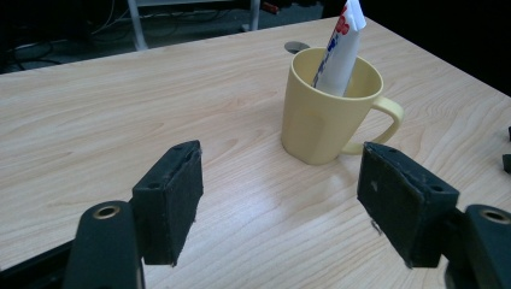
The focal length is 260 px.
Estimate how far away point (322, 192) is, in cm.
27.5
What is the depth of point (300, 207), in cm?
26.0
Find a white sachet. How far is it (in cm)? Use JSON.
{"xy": [330, 81], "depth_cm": 21.9}
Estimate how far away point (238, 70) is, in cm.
40.8
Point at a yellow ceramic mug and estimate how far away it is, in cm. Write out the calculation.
Pixel: (323, 117)
Endpoints: (284, 103), (403, 115)
Apparent span = sqrt((403 - 284)^2 + (115 - 103)^2) = 120 px
True span ≈ 10.8 cm
Depth = focal length * true span / apparent span = 260 * 10.8 / 120 = 23.4 cm
